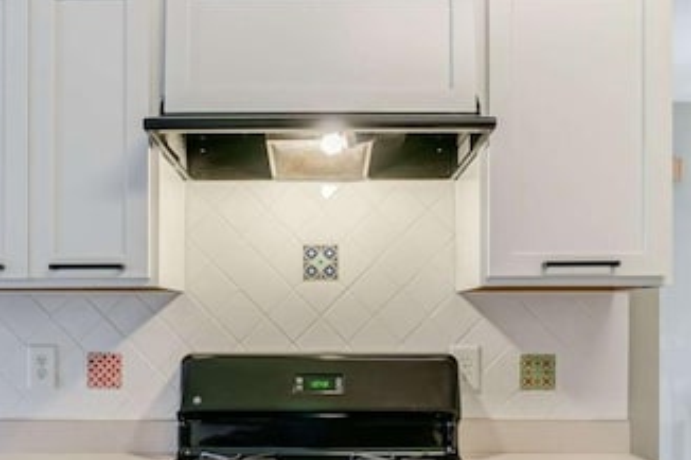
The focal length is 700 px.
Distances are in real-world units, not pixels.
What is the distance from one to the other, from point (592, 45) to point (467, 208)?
0.47 metres

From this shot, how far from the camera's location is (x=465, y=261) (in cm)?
188

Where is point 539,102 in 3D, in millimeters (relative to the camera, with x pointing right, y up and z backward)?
(450, 290, -1720)

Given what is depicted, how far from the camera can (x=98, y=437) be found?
1.86m

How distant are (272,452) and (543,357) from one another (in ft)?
2.63

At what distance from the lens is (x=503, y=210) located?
1685mm

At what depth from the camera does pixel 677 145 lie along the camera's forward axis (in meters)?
4.96

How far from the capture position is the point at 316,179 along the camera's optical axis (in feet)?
6.44

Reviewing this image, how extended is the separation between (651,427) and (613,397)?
0.50 feet

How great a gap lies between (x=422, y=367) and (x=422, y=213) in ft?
1.43

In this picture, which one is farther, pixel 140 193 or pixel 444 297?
pixel 444 297

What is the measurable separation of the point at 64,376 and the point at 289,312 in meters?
0.66

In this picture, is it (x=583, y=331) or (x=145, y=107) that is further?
(x=583, y=331)

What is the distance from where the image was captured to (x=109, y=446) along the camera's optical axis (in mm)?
1861

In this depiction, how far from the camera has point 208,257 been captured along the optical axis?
196 centimetres

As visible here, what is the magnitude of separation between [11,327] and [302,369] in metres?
0.83

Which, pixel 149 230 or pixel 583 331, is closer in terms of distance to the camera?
pixel 149 230

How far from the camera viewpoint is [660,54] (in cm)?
175

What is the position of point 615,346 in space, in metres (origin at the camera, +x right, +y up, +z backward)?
(0.75, -0.33, -1.99)

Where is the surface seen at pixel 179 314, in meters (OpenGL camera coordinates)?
(-0.47, -0.24, -1.94)

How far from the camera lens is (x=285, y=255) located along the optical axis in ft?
6.46
